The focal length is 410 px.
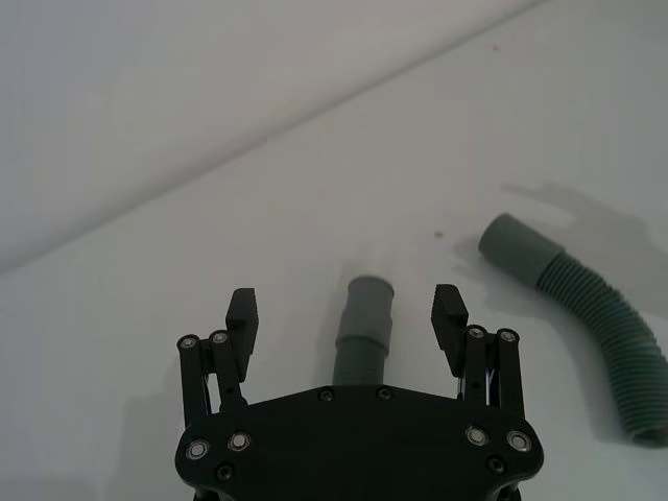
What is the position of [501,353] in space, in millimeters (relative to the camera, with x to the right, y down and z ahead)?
(49, 29, 119)

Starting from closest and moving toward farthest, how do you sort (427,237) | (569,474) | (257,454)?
(257,454), (569,474), (427,237)

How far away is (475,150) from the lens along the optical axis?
316mm

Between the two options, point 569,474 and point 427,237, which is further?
point 427,237

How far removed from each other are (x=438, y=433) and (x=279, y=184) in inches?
8.79

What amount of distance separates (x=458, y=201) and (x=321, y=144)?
112mm

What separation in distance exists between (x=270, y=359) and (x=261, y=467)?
117 millimetres

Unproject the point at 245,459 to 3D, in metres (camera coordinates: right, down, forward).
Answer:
(-0.017, 0.041, 0.080)

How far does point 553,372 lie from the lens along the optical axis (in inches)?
7.68

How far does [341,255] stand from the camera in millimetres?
239

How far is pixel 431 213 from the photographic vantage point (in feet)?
0.877

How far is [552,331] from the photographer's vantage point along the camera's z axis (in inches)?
8.28

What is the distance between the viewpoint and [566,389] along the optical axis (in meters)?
0.189

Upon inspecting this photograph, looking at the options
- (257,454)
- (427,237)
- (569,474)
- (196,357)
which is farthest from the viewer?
(427,237)

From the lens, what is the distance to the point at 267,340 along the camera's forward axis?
7.88 inches

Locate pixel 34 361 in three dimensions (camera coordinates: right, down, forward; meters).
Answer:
(-0.138, 0.050, 0.188)

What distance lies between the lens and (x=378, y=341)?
0.606 feet

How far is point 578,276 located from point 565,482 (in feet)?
0.297

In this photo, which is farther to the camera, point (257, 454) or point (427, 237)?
point (427, 237)

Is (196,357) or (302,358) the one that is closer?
(196,357)

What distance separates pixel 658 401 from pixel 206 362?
0.574 feet

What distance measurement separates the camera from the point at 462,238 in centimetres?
25.3

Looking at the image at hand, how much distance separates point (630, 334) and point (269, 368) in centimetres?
16.2
